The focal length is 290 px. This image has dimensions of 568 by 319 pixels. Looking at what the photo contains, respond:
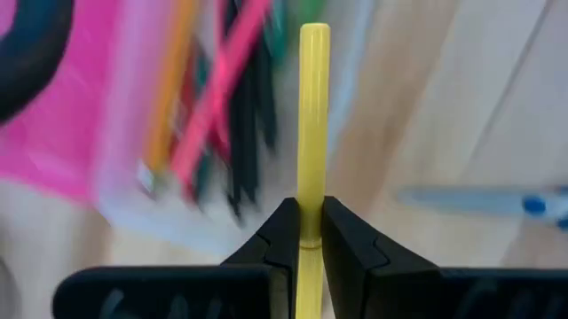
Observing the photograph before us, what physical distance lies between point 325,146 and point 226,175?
0.11 metres

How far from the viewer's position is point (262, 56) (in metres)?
0.17

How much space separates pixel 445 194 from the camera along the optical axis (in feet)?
0.59

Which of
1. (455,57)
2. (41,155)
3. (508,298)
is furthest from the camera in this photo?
(41,155)

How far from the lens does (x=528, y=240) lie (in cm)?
17.5

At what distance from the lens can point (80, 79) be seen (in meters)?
0.21

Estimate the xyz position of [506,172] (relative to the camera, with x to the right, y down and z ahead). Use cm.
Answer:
(13.4, 0.6, 17.3)

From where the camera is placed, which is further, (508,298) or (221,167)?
(221,167)

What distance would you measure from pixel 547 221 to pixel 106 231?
30.6cm

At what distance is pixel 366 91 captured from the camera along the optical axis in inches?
7.10

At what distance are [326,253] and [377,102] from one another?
0.12 meters

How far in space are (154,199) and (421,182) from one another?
7.31 inches

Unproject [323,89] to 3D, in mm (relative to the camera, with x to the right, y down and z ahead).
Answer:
(12, -23, 90)

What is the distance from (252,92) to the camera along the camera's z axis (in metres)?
0.17

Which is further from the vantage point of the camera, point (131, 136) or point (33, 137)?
point (33, 137)

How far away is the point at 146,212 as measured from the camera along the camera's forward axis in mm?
218

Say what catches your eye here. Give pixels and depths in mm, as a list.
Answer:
- yellow pen (312,133): 93 mm

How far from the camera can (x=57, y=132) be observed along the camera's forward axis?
8.58 inches
